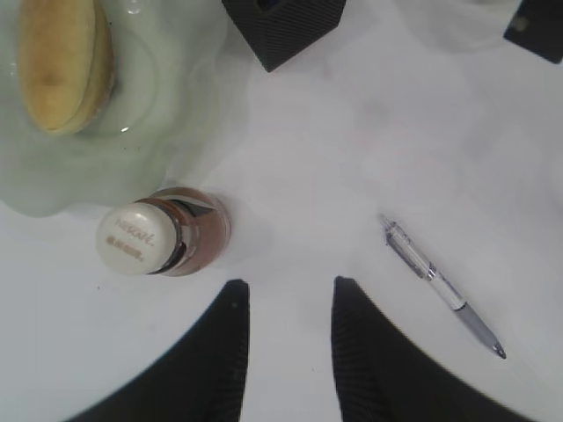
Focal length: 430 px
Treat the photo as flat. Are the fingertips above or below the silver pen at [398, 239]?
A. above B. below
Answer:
B.
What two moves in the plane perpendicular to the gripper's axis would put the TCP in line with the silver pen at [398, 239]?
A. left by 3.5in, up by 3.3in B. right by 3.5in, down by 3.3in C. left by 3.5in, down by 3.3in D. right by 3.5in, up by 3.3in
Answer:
B.
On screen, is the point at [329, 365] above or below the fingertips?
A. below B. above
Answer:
A.
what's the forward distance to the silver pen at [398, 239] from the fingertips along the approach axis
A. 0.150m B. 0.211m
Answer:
B.
